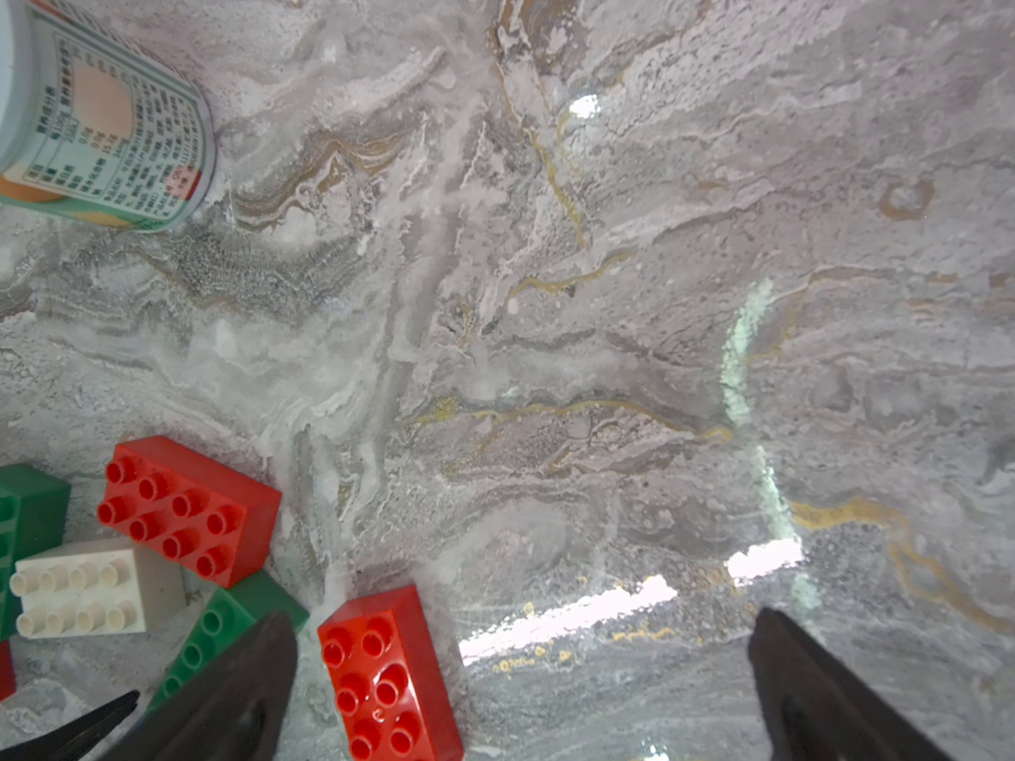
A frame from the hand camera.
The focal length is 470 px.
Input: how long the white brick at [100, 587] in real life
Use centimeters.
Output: 6.6 centimeters
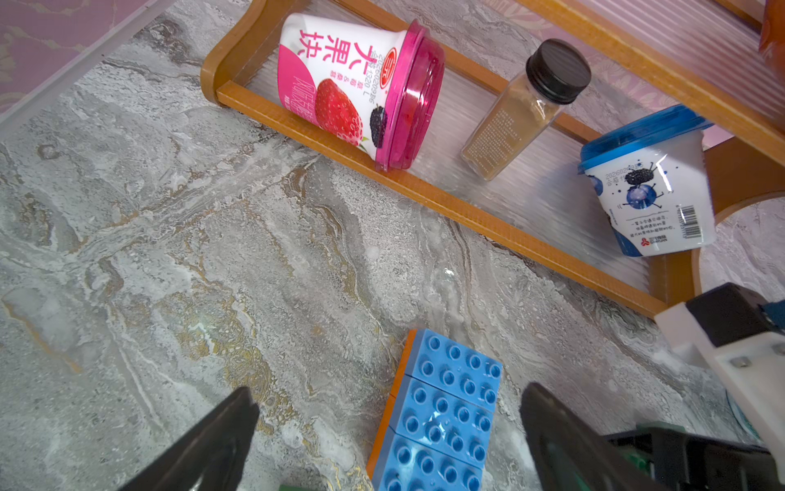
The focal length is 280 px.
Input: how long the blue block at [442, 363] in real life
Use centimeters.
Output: 6.6 centimeters
